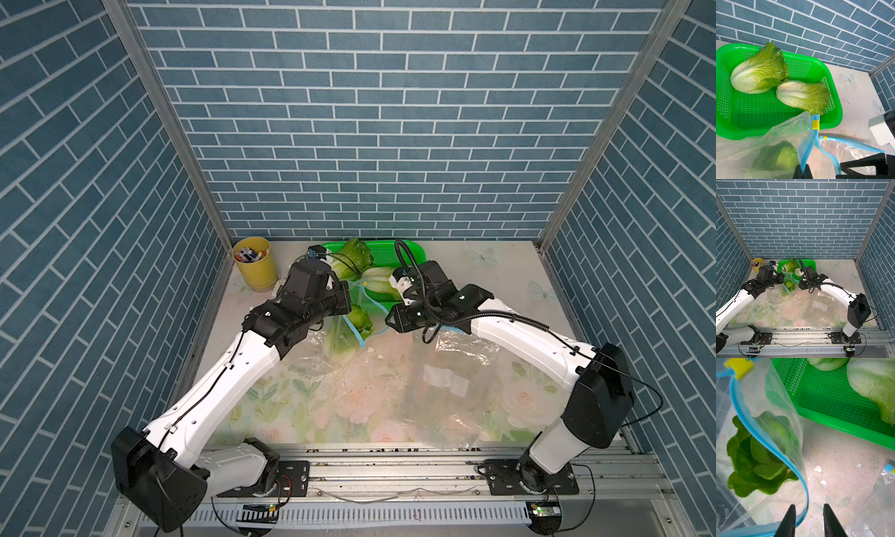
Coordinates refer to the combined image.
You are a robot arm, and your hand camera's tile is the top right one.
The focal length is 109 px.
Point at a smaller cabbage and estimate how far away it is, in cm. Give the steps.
Location: (803, 96)
Edge pixels: (776, 96), (829, 98)
Size in pixels = √((829 - 776)² + (98 - 96)²) = 53 px
True size ≈ 17.3 cm
Depth = focal length × true size / size in pixels = 109 × 17.3 / 53 = 35.6 cm
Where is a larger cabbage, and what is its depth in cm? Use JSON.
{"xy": [759, 74], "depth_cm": 30.7}
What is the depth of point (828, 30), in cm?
45.2
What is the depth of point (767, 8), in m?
0.359
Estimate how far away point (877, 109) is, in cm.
63.9
